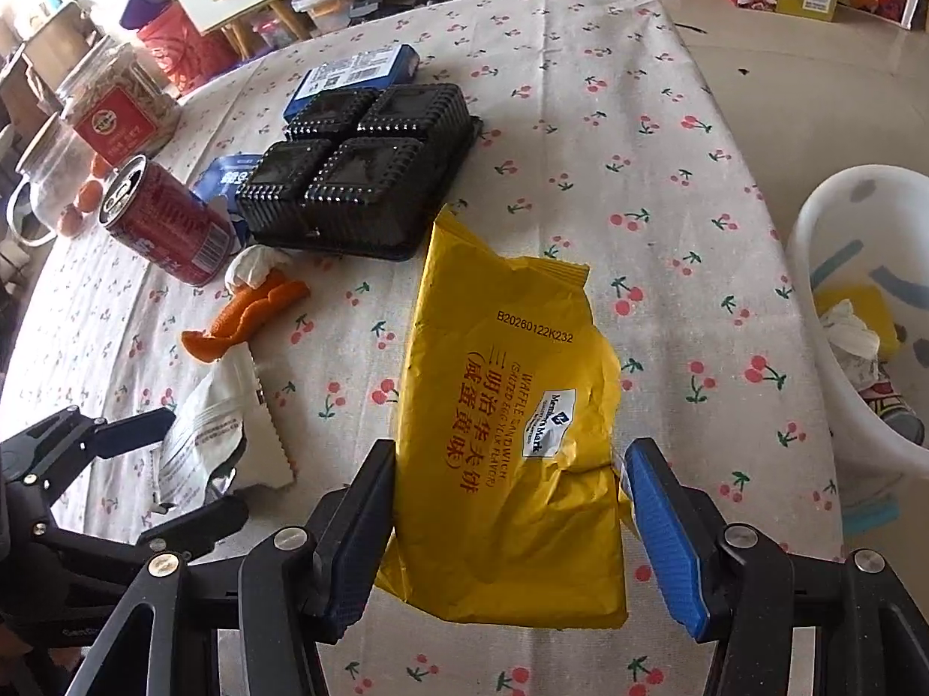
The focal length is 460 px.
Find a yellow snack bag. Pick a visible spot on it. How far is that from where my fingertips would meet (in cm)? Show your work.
Where the fingertips would meet: at (520, 458), depth ~ 12.9 cm
Yellow snack bag: at (514, 396), depth ~ 12.3 cm
Forward = object depth - fingertip depth = 12.3 - 12.9 = -0.6 cm
Right of the fingertips ~ -0.2 cm
Down from the fingertips ~ -1.9 cm
Total distance = sqrt(forward**2 + right**2 + down**2) = sqrt((-0.6)**2 + (-0.2)**2 + (-1.9)**2) = 2.0 cm
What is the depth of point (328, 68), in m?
0.29
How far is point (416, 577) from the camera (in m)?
0.10
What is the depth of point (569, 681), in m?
0.13
